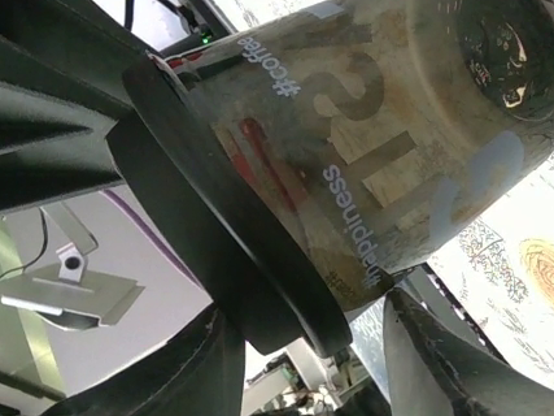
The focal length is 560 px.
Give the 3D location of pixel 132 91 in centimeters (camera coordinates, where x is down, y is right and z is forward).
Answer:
(-2.4, -2.9, 11.8)

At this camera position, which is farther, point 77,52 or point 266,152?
point 77,52

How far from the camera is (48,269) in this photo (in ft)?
3.255

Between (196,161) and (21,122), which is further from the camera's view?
(21,122)

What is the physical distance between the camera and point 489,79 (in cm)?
13.1

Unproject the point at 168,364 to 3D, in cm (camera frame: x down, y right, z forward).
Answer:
(2.5, -1.7, 9.1)

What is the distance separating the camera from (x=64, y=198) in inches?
7.39

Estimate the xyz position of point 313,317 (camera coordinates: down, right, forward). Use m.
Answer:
(0.022, 0.008, 0.113)

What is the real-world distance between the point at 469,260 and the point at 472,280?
1.4cm

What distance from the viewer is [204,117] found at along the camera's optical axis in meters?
0.115

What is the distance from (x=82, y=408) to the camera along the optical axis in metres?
0.071

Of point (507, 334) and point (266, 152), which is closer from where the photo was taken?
point (266, 152)

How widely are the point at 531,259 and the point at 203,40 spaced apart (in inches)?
14.47

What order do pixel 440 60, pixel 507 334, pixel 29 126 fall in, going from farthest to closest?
pixel 507 334, pixel 29 126, pixel 440 60

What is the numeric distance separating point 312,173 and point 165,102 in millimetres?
32

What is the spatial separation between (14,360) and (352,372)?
151.33 inches

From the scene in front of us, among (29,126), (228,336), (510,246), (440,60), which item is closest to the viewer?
(228,336)

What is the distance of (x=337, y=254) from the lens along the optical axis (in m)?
0.118

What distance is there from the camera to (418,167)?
12.3cm

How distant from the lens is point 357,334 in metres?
0.737

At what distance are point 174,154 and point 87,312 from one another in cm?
77.3

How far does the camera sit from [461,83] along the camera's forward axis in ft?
0.416

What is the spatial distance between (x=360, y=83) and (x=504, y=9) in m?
0.048
